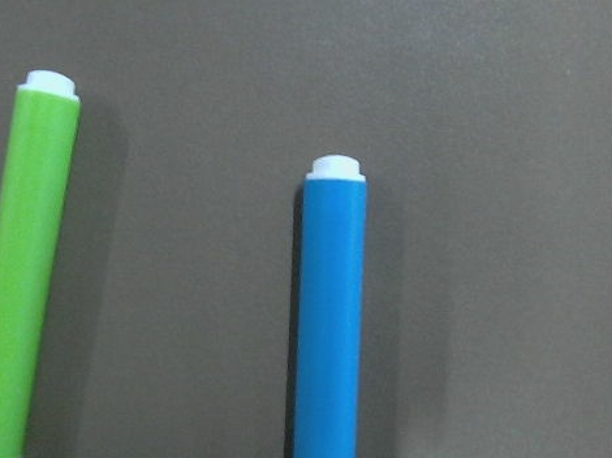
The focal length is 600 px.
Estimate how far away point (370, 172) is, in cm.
16.2
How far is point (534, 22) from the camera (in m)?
0.164
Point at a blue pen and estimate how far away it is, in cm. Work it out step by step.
Position in the image: (335, 185)
Opposite edges: (299, 331), (358, 334)
Size in pixels = √((358 - 299)² + (334 - 331)²) = 59 px
Actual size ≈ 1.5 cm
Distance = focal length · actual size / size in pixels = 600 · 1.5 / 59 = 15.3 cm
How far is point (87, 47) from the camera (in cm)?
16.2
